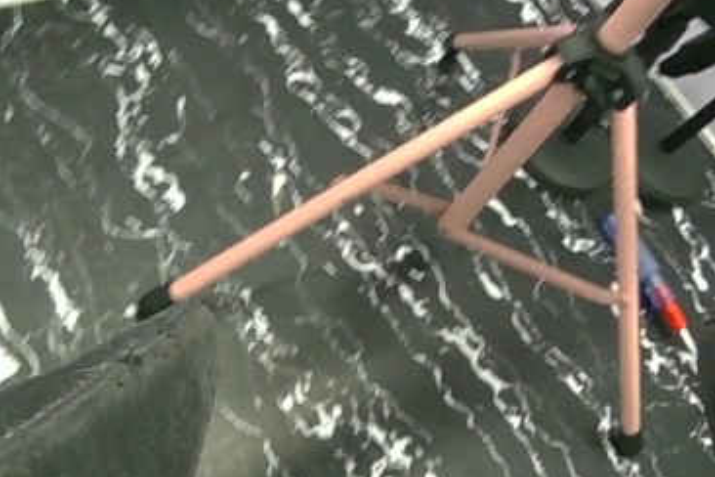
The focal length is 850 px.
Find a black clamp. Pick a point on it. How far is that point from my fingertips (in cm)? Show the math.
Where the fingertips would meet: at (453, 312), depth ≈ 14.9 cm
Black clamp: at (606, 75), depth ≈ 47.0 cm
Ahead = object depth - fingertip depth = 47.0 - 14.9 = 32.1 cm
Right of the fingertips ≈ 8.0 cm
Down from the fingertips ≈ -9.3 cm
Straight-line distance = √(ahead² + right² + down²) = √(32.1² + 8.0² + (-9.3)²) = 34.4 cm
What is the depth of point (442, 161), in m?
0.727
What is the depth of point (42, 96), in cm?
59.4
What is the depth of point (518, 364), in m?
0.657
